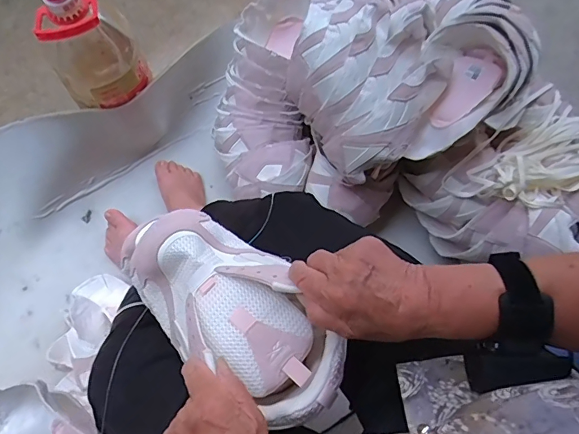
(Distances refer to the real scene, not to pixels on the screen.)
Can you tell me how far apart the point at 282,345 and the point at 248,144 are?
1.552ft

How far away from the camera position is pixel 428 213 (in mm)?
773

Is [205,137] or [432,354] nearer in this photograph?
[432,354]

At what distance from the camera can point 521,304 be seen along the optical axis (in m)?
0.311

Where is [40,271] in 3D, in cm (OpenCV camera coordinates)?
(-46.7, 10.2, 81.7)

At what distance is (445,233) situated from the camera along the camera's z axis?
2.571ft

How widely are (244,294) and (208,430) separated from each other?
0.406 feet

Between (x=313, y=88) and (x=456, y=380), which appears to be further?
(x=313, y=88)

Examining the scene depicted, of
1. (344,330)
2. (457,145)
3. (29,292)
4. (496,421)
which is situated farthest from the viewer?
(29,292)

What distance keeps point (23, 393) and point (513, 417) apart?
1.621ft

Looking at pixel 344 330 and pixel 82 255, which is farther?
pixel 82 255

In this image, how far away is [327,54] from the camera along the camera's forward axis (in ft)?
2.151

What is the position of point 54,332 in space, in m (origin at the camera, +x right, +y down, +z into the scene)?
(-0.425, 0.209, 0.785)

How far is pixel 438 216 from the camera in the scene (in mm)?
771

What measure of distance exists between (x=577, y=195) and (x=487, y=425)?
60.3 centimetres

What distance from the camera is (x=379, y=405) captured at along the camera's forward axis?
45.1 centimetres

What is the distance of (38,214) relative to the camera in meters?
0.827

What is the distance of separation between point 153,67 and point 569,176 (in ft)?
2.833

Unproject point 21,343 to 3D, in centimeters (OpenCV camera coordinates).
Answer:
(-48.0, 22.6, 77.5)

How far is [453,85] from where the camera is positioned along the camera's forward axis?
28.07 inches

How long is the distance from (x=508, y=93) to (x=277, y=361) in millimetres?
527

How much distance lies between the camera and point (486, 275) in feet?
1.074

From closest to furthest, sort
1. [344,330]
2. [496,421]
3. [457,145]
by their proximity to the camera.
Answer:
[496,421] → [344,330] → [457,145]
